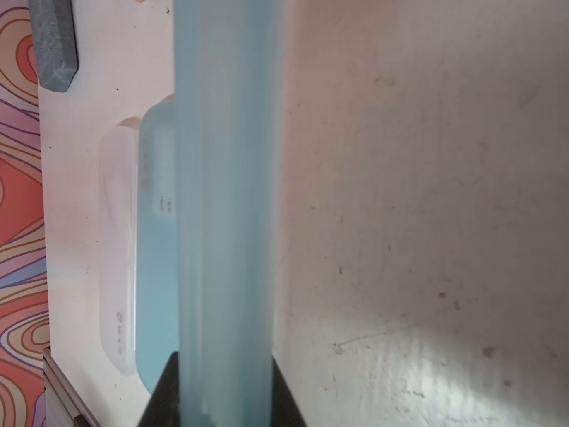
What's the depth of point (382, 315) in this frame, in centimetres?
13.3 cm

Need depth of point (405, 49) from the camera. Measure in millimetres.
123 mm

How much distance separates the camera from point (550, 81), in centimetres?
10.4 cm

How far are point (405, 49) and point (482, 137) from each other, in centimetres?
4.3 cm

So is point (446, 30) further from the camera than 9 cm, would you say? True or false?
True

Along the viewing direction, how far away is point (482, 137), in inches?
4.4 in

